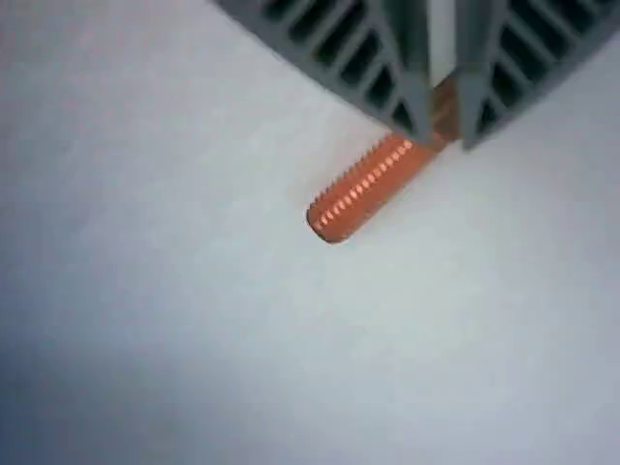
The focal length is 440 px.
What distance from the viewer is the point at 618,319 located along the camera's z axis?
16.7 cm

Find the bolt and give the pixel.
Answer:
(363, 189)

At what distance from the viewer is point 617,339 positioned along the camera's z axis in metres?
0.164
